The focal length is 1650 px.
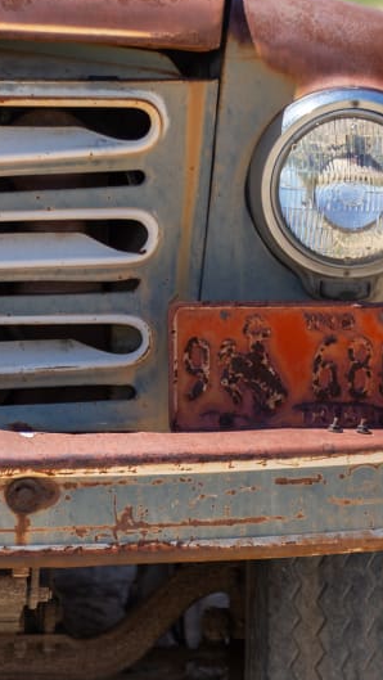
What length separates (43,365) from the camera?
2.43 metres

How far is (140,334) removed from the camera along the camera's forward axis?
2.49 meters

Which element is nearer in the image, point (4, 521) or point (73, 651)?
point (4, 521)

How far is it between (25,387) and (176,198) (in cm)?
36

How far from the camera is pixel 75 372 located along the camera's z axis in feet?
8.00

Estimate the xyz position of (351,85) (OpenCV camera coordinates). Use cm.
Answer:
(24, -38, 248)

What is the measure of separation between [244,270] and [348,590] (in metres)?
0.56

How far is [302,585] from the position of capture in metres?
2.69

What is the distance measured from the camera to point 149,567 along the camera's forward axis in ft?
11.4

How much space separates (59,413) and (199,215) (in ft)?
1.19

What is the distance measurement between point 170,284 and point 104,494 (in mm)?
375

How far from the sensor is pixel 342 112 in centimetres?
245

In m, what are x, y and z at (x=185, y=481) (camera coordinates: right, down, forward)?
(-0.01, 0.19, 2.28)

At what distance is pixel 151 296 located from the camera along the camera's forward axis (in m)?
2.48

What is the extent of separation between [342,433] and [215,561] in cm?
26

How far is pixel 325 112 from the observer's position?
244 cm

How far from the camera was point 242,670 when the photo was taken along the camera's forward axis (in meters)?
2.90

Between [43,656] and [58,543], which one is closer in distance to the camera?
[58,543]

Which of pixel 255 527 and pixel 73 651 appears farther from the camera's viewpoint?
pixel 73 651

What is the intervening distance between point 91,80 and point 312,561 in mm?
848

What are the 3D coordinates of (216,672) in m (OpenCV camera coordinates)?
(0.06, 0.76, 3.88)
